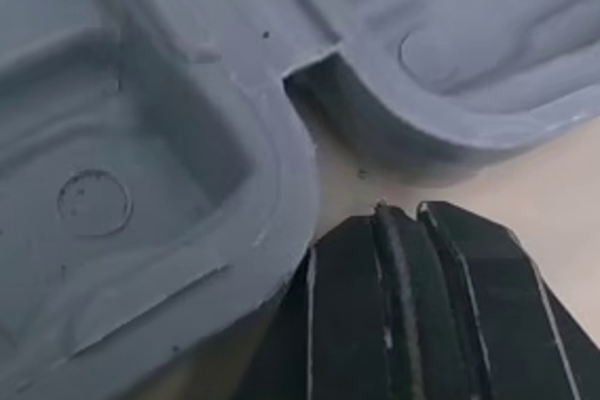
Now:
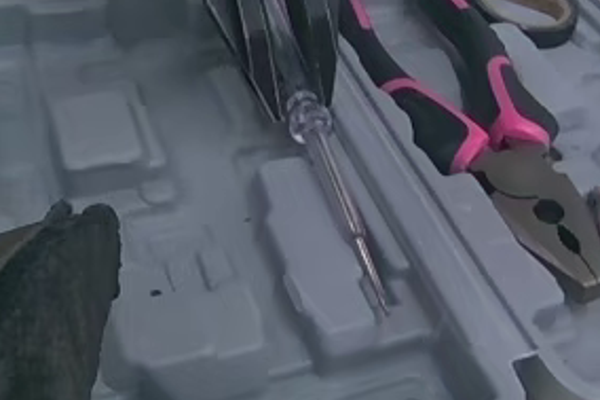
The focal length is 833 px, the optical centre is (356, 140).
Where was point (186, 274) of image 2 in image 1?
out of view
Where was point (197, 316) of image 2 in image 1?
out of view
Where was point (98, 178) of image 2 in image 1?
out of view
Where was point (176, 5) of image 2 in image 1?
out of view
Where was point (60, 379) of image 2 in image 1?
on the gripper
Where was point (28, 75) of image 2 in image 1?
out of view
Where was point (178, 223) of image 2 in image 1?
out of view
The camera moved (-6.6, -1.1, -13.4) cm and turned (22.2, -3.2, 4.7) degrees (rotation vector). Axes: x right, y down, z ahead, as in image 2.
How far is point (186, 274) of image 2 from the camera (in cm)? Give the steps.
In image 1: out of view, so can't triangulate
Depth by eye ≈ 21.2 cm
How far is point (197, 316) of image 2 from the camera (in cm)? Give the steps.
In image 1: out of view, so can't triangulate
Depth by eye ≈ 20.0 cm
